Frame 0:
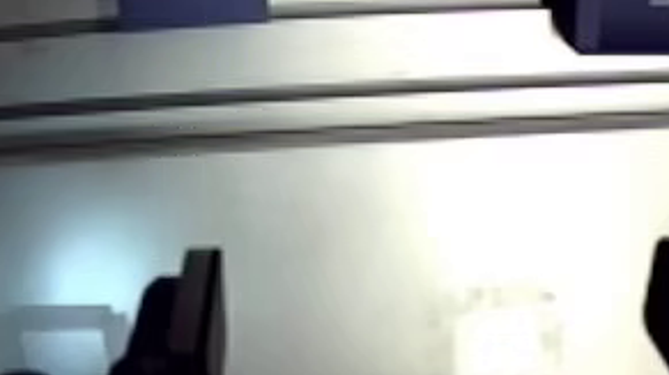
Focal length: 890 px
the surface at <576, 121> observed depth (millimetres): 543
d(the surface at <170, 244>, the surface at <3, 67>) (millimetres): 153
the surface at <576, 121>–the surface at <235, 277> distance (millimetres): 239
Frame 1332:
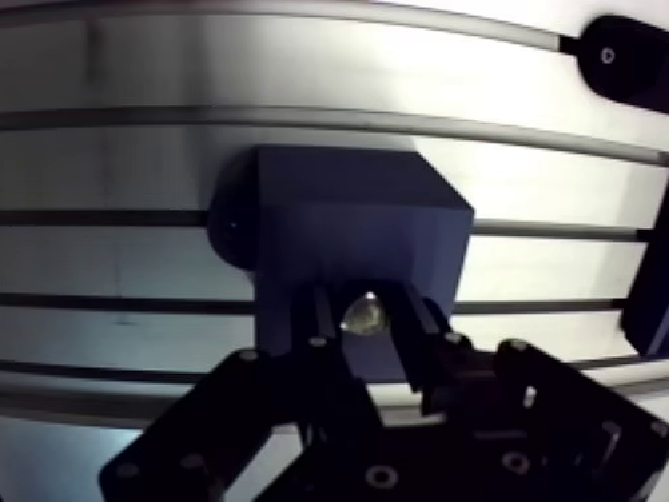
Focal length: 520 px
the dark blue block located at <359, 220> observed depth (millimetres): 169
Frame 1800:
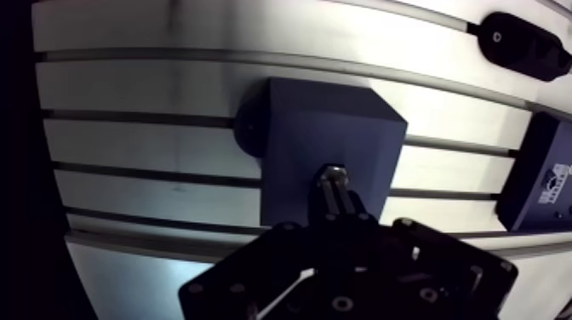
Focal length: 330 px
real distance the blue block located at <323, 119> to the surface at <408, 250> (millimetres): 81
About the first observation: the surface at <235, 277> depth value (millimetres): 566
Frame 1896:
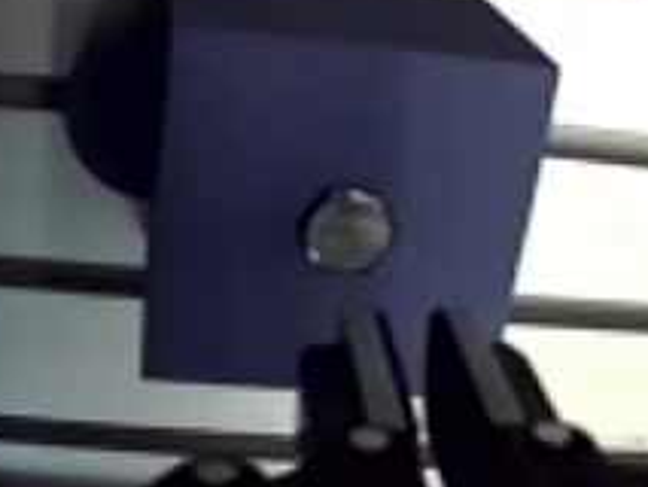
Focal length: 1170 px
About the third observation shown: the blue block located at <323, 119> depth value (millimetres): 164
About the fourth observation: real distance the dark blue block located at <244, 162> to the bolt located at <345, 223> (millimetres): 23
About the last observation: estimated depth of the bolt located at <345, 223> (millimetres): 226
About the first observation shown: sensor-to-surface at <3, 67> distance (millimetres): 504
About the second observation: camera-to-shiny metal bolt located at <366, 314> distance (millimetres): 177
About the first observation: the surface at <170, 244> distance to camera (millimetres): 553
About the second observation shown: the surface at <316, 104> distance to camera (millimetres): 220
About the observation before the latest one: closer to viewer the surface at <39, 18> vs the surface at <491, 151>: surface at <39, 18>
